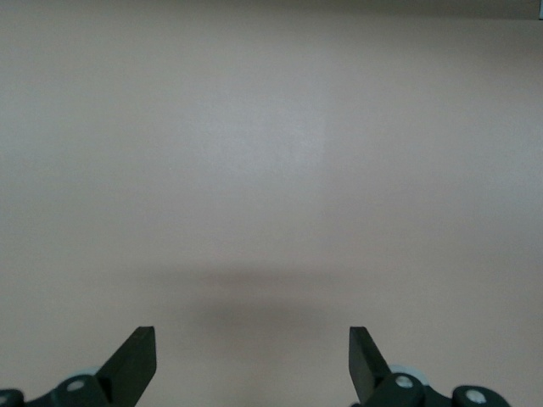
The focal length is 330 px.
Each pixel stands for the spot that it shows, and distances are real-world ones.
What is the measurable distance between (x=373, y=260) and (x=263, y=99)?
0.353 metres

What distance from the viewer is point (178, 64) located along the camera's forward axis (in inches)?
22.45

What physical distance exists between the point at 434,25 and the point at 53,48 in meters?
0.671

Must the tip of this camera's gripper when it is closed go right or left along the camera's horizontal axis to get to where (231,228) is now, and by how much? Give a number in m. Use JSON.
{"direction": "left", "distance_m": 0.067}

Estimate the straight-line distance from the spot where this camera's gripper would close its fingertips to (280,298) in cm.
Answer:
45.0

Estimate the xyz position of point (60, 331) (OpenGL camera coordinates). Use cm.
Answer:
(-38.5, -22.4, -58.7)

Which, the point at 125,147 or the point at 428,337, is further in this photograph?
the point at 428,337

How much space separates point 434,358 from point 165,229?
558 mm

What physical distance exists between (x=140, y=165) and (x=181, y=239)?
5.84 inches

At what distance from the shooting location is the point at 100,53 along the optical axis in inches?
22.19

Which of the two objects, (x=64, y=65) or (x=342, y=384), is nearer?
(x=64, y=65)

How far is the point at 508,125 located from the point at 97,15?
75.9cm

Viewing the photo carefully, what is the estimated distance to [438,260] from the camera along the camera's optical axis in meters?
0.610

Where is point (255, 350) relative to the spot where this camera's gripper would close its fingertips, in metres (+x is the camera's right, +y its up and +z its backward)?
(-0.024, -0.203, -0.441)

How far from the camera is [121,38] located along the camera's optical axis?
0.564 metres

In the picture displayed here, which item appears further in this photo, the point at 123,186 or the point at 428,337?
the point at 428,337

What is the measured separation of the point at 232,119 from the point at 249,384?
487 mm

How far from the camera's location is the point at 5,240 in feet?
1.886

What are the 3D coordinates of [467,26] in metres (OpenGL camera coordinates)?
(0.348, 0.326, -0.587)

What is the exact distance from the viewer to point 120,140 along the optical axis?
573 millimetres

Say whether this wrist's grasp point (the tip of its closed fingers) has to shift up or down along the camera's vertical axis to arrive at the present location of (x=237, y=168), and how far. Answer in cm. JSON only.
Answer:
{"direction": "up", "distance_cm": 13.1}

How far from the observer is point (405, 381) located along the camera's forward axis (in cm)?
10.2

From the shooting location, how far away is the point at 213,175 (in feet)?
1.915

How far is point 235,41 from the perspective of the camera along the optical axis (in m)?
0.572

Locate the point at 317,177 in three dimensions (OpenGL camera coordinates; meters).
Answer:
(0.078, 0.053, -0.592)
